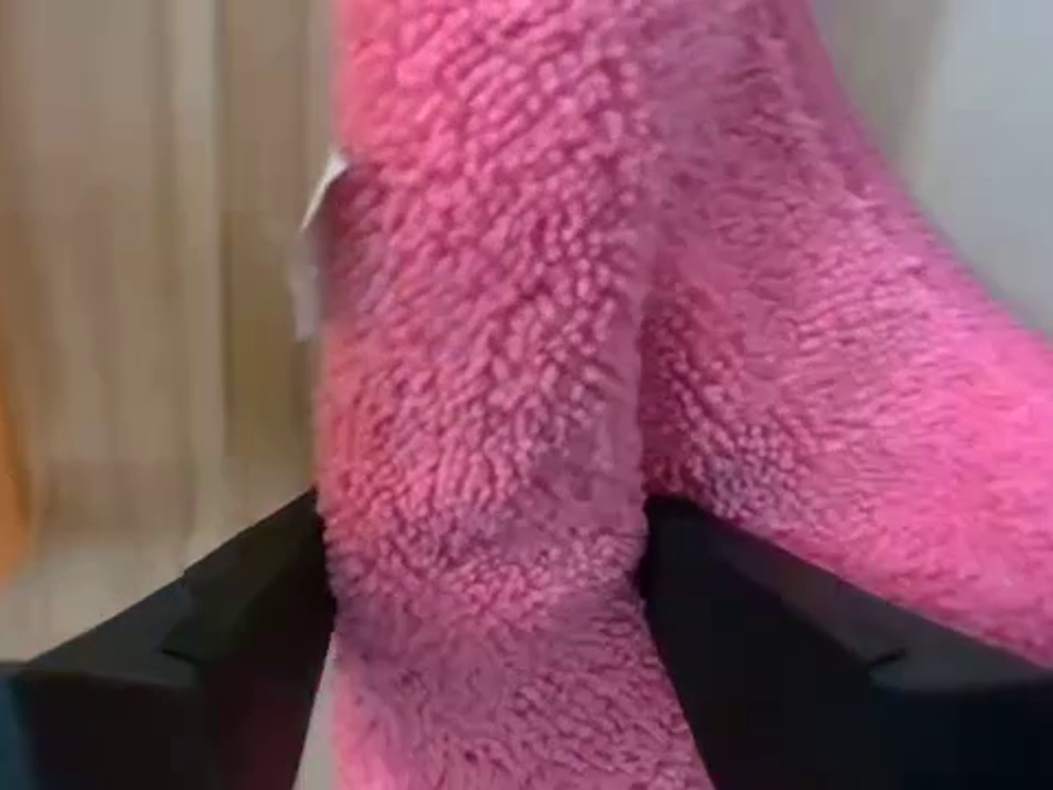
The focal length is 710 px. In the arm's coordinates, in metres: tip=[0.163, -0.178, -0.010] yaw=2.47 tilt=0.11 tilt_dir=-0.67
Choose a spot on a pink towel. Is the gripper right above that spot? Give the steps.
Pink towel: pixel (540, 396)
Spot straight below the gripper: (500, 524)
Gap right in the picture ≈ 0.004 m
Gap up in the picture ≈ 0.027 m
Picture right, in the arm's axes = (cos(yaw), sin(yaw)) = (cos(2.47), sin(2.47)) = (-0.783, 0.622)
Picture up, in the arm's axes = (-sin(yaw), cos(yaw)) = (-0.622, -0.783)
Move = gap right × picture right + gap up × picture up = 0.004 × (-0.783, 0.622) + 0.027 × (-0.622, -0.783) = (-0.020, -0.019) m
Goal = tip + move = (0.163, -0.178) + (-0.020, -0.019) = (0.143, -0.197) m
Distance to move = √((-0.020)² + (-0.019)²) = 0.028 m
Lined up (within 0.02 m)? 0.028 ≥ 0.02, so no
